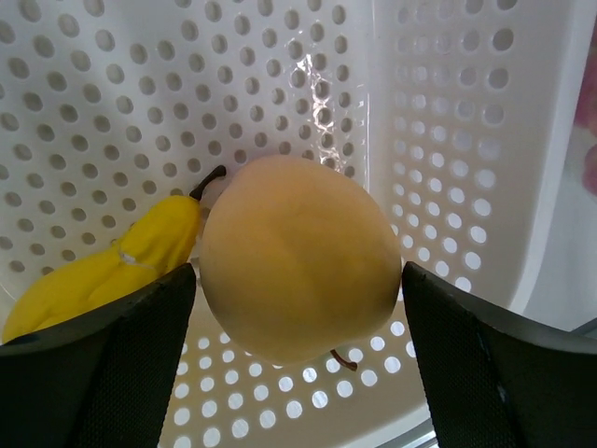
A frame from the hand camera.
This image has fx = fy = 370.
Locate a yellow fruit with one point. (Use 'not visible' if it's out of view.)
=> x=140, y=253
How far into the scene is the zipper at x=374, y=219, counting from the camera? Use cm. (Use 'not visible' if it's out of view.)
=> not visible
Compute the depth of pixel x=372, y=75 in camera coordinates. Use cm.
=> 17.1
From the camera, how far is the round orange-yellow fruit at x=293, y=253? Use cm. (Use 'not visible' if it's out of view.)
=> 11.9
